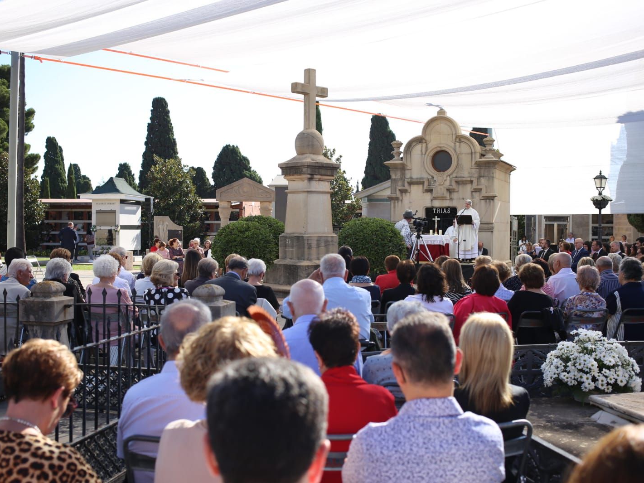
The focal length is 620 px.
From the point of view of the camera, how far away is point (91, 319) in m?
5.33

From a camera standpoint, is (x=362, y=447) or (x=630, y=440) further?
(x=362, y=447)

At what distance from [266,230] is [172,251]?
3281 mm

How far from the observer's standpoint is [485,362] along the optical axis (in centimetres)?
277

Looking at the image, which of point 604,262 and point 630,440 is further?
point 604,262

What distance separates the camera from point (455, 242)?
15244 millimetres

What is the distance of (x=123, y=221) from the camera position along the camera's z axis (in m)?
25.8

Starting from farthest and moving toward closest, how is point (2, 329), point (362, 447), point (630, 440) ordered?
point (2, 329), point (362, 447), point (630, 440)

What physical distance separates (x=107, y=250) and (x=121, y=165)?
32.3m

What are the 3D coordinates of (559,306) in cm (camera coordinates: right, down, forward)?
(249, 68, 650)

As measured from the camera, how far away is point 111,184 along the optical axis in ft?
87.0

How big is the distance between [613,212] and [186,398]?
1678cm

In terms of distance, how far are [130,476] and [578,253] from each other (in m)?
11.5

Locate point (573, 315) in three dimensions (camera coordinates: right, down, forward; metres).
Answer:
(2.25, 0.66, 5.54)

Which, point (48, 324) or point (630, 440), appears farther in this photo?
point (48, 324)

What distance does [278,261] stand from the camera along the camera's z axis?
10613mm

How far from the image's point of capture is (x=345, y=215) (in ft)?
102

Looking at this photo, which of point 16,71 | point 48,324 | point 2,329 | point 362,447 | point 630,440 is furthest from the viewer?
point 16,71

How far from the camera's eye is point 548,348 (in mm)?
4688

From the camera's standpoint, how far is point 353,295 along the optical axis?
5003mm

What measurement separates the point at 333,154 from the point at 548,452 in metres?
29.4

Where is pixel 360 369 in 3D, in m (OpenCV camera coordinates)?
(0.23, 0.77, 3.74)

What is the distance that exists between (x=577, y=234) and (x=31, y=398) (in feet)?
134
